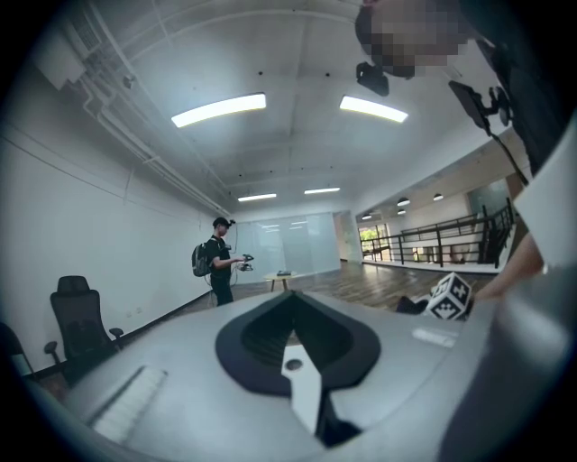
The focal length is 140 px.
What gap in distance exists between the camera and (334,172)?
4289 mm

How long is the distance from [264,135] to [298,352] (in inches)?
131.25

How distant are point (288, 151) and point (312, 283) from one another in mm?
3569

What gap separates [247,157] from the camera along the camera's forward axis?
3187mm

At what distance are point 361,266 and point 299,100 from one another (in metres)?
5.00

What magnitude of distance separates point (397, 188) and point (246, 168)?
417.7 centimetres

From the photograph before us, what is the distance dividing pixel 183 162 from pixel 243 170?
165.6cm

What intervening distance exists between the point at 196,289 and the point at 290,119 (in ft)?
14.30

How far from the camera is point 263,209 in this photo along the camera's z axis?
16.058ft

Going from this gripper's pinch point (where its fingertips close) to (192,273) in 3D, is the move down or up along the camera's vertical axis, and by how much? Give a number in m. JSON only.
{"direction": "down", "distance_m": 1.083}

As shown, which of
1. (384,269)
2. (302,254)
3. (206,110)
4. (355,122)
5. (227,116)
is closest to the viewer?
(206,110)

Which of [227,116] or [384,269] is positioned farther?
[384,269]

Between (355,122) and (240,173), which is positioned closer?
(355,122)

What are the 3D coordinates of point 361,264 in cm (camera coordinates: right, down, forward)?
(269.1, 139.3, 459.8)

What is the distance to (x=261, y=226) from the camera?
15.674ft

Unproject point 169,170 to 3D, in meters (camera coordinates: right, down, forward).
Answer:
(-2.009, -0.958, 1.737)

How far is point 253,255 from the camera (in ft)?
14.95

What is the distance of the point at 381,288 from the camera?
7.351ft

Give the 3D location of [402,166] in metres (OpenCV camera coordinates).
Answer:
(2.871, -1.544, 2.693)

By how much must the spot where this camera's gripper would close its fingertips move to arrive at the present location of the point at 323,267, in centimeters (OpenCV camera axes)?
(119.8, 138.0, 454.0)

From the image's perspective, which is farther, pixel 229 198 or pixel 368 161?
pixel 229 198

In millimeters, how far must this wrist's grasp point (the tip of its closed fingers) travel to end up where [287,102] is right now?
2842

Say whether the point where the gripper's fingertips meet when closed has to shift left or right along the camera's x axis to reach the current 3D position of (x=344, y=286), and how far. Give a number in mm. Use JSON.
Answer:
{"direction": "right", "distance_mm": 1259}

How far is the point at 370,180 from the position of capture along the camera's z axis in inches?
159.58

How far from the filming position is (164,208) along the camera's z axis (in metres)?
2.17

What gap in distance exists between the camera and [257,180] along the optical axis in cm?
409.2

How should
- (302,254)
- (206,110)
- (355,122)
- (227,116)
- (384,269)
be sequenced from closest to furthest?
(206,110), (227,116), (355,122), (384,269), (302,254)
